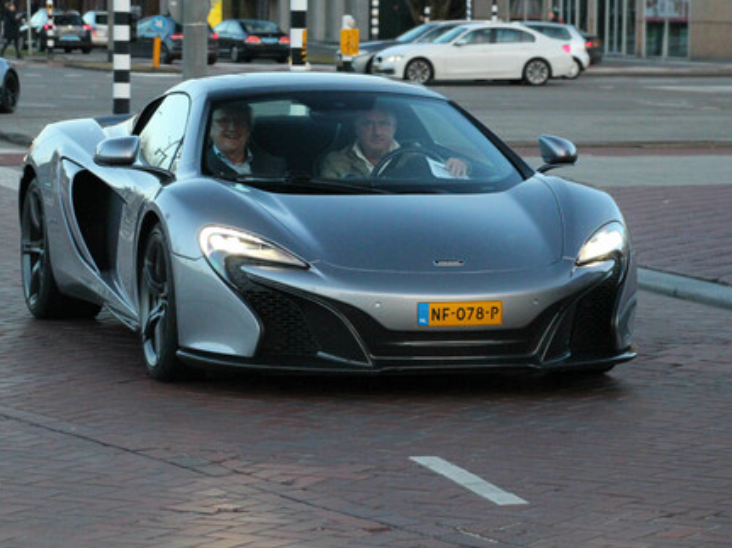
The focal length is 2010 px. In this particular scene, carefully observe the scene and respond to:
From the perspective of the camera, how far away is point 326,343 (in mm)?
7743

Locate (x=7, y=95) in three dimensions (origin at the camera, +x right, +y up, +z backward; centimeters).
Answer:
(-553, 275, -3092)

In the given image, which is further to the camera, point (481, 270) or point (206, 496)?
point (481, 270)

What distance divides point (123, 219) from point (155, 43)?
42139mm

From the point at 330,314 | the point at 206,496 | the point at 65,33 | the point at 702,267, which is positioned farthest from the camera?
the point at 65,33

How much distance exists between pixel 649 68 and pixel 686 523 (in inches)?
1947

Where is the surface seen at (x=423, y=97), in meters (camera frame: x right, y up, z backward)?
(0.27, 0.82, -9.29)

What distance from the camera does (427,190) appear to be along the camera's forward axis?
8.50 meters

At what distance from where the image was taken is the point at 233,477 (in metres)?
6.49

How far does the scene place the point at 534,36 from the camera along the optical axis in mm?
45230

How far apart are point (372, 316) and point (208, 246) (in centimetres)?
74

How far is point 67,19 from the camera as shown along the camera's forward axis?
232 feet

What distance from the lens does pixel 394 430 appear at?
7.32m

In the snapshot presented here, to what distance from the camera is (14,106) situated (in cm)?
3128

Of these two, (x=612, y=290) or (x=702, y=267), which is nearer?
(x=612, y=290)

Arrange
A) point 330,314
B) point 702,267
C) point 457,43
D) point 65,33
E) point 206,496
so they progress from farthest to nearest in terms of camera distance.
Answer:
point 65,33, point 457,43, point 702,267, point 330,314, point 206,496

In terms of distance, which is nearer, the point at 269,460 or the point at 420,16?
the point at 269,460

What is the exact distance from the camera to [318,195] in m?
8.27

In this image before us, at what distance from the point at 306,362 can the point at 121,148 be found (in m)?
1.67

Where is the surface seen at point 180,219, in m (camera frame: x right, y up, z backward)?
(-0.75, 0.22, -8.15)

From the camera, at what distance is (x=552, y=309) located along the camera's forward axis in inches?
311

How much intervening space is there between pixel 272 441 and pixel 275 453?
0.21 metres

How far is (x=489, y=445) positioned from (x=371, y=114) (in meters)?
2.30
